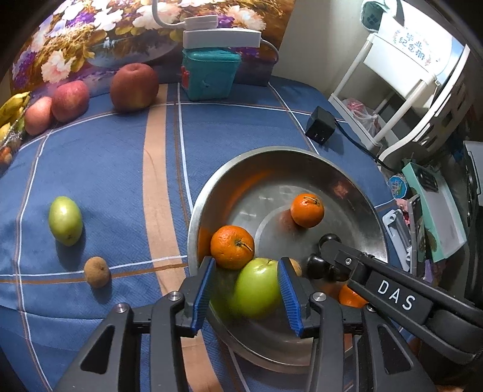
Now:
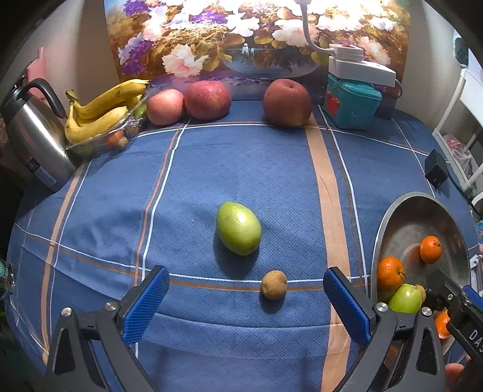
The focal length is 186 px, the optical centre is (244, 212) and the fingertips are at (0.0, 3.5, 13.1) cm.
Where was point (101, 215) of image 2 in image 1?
out of view
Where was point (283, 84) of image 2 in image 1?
[126, 69]
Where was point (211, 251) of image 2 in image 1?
[54, 247]
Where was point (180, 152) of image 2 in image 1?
[43, 157]
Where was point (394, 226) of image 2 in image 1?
[241, 189]
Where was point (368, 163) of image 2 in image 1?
[219, 129]
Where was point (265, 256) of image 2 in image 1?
[90, 244]
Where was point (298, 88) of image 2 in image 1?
[141, 69]
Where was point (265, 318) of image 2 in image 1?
[100, 308]
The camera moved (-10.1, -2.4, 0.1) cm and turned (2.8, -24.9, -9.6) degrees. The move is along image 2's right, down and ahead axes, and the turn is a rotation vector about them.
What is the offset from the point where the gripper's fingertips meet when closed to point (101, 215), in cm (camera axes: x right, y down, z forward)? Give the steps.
In image 1: out of view, so can't triangulate
Depth by eye ≈ 20.7 cm
Right of the camera ≈ -20.3 cm
Down from the camera ≈ 0.5 cm
From the fingertips = (right, down, depth) - fingertips = (-20.3, 0.5, 20.7) - (0.0, 3.5, 13.1) = (-20.3, -3.0, 7.6) cm
Between the fingers? no
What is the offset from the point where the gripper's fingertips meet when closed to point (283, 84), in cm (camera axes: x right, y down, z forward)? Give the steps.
In image 1: (126, 69)
Lens distortion: too large to triangulate
Depth by eye ≈ 21.3 cm
Right of the camera ≈ 5.5 cm
Down from the camera ≈ -18.1 cm
From the fingertips = (right, down, depth) - fingertips = (5.5, -18.1, 21.3) - (0.0, 3.5, 13.1) = (5.5, -21.6, 8.2) cm
Between the fingers? no
